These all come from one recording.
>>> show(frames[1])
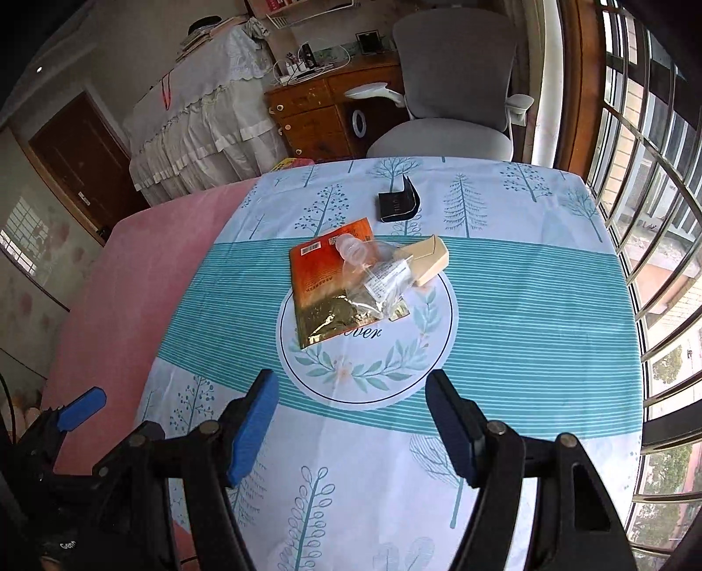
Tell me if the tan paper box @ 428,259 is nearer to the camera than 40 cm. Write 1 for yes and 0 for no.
1

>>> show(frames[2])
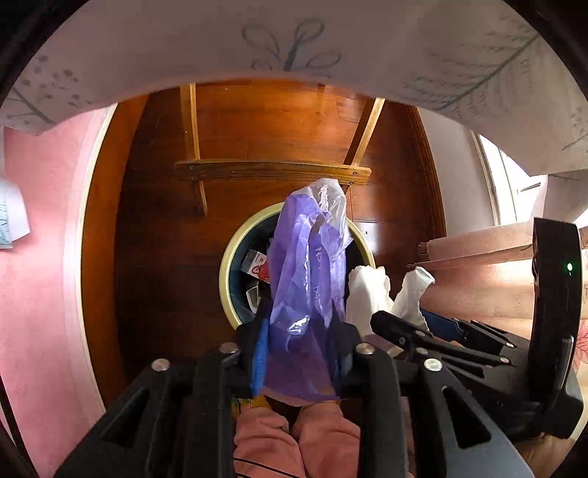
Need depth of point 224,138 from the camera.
57.1 cm

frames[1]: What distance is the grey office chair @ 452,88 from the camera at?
69.0 cm

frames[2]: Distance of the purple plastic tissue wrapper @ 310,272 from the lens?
10.3 cm

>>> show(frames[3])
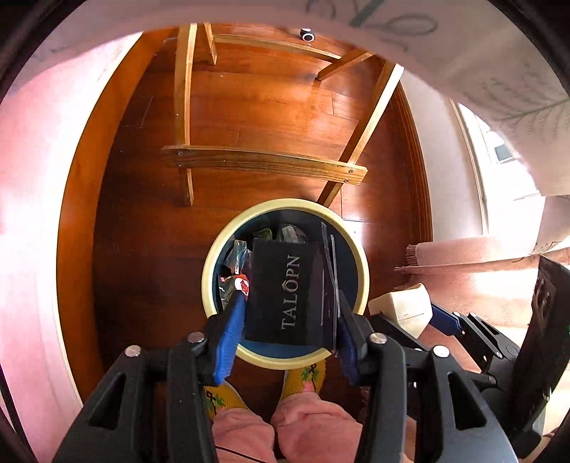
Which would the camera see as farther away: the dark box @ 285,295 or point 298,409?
point 298,409

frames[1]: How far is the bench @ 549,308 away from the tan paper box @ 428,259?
14.3 cm

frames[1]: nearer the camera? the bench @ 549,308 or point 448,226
the bench @ 549,308

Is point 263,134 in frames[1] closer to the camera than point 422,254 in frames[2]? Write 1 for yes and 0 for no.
0

